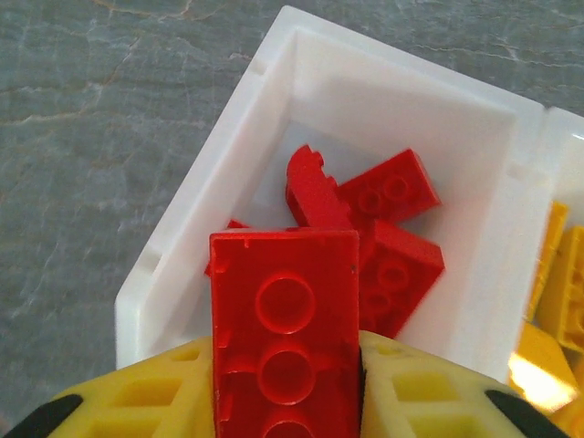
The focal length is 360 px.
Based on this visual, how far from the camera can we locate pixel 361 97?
0.176 m

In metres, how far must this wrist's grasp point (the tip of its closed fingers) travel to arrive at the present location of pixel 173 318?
0.089

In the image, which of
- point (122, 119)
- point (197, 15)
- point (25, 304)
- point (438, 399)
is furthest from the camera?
point (197, 15)

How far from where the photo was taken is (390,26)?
253 millimetres

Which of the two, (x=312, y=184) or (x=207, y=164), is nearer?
(x=207, y=164)

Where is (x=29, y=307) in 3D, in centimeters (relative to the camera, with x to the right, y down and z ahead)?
(-14.2, 4.8, 19.5)

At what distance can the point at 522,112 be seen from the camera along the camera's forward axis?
0.146 meters

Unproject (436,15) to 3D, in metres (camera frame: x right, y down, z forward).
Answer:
(0.108, -0.148, 0.256)

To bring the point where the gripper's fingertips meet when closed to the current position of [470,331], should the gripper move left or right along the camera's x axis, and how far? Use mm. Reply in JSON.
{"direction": "right", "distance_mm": 62}

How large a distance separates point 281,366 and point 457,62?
0.823 ft

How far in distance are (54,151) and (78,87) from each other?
4.7 cm

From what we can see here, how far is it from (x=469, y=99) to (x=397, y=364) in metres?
0.124

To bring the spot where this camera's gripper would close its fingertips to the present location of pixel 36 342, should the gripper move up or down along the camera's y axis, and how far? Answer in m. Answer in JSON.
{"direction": "down", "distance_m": 0.031}

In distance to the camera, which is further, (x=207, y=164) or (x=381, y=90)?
(x=381, y=90)

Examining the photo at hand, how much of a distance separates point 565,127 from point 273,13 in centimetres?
19.6

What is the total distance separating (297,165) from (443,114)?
72 mm

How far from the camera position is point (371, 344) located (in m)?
0.082

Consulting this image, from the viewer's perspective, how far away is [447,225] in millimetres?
174

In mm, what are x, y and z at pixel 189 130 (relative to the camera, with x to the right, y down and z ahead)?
(-62, -56, 226)

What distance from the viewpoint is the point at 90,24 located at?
0.804 ft

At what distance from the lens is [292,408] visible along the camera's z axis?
76 millimetres

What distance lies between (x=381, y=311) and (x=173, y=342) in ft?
0.335

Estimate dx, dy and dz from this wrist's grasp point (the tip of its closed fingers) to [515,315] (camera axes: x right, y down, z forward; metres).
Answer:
(0.078, -0.001, 0.031)

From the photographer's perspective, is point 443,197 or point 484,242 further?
point 443,197

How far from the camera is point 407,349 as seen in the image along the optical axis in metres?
0.080

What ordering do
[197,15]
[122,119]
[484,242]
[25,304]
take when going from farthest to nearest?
[197,15], [122,119], [25,304], [484,242]

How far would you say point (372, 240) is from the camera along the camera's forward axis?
161 mm
